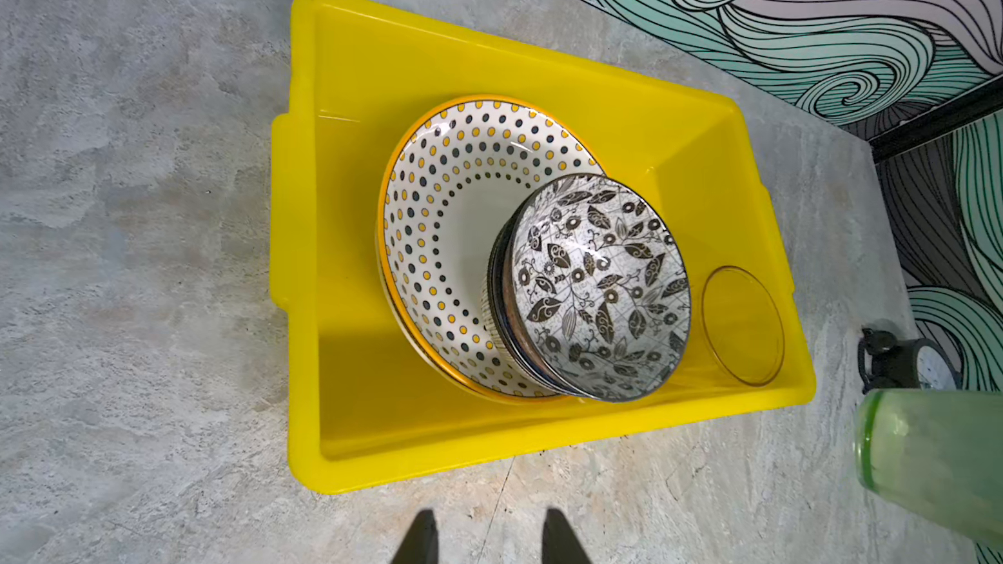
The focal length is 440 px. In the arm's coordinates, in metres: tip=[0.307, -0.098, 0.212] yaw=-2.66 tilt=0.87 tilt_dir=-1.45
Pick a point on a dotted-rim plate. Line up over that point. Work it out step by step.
Dotted-rim plate: at (448, 201)
Spot straight below the gripper: (387, 486)
Error right in the picture ≈ 0.042 m
Error up in the picture ≈ 0.167 m
Picture right, in the arm's axes = (cos(yaw), sin(yaw)) = (cos(-2.66), sin(-2.66)) = (-0.886, -0.463)
Picture up, in the arm's axes = (-sin(yaw), cos(yaw)) = (0.463, -0.886)
Move = error right × picture right + error up × picture up = 0.042 × (-0.886, -0.463) + 0.167 × (0.463, -0.886) = (0.040, -0.167) m
Target = tip + move = (0.307, -0.098) + (0.040, -0.167) = (0.347, -0.265) m
Distance to move = √(0.040² + (-0.167)²) = 0.172 m
Lined up before moving (within 0.02 m)? 0.172 ≥ 0.02, so no
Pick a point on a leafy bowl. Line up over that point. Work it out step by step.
Leafy bowl: at (603, 282)
Spot straight below the gripper: (387, 486)
Error right in the picture ≈ 0.134 m
Error up in the picture ≈ 0.107 m
Picture right, in the arm's axes = (cos(yaw), sin(yaw)) = (cos(-2.66), sin(-2.66)) = (-0.886, -0.463)
Picture up, in the arm's axes = (-sin(yaw), cos(yaw)) = (0.463, -0.886)
Move = error right × picture right + error up × picture up = 0.134 × (-0.886, -0.463) + 0.107 × (0.463, -0.886) = (-0.069, -0.157) m
Target = tip + move = (0.307, -0.098) + (-0.069, -0.157) = (0.238, -0.255) m
Distance to move = √((-0.069)² + (-0.157)²) = 0.171 m
Lined up before moving (within 0.02 m)? 0.171 ≥ 0.02, so no
